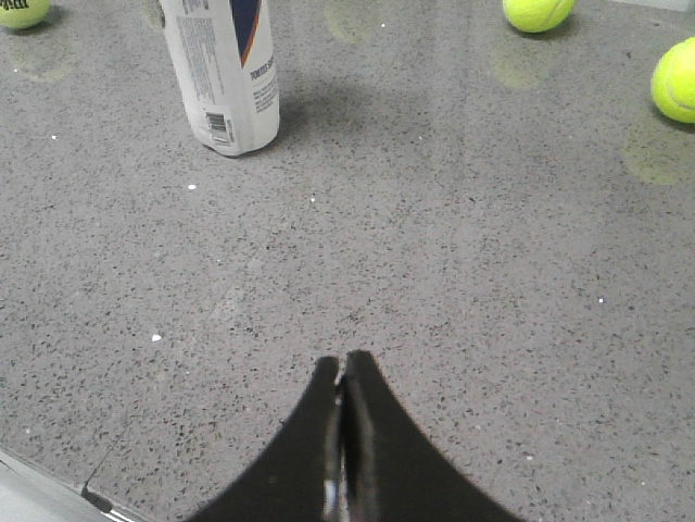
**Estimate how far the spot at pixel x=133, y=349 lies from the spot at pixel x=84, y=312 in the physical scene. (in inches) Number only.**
1.8

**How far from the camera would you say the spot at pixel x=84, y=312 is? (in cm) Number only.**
33.8

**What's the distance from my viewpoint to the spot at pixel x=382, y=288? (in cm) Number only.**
34.3

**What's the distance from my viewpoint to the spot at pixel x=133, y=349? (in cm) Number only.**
32.0

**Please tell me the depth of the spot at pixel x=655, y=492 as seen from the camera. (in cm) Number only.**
25.9

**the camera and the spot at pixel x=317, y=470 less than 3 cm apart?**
no

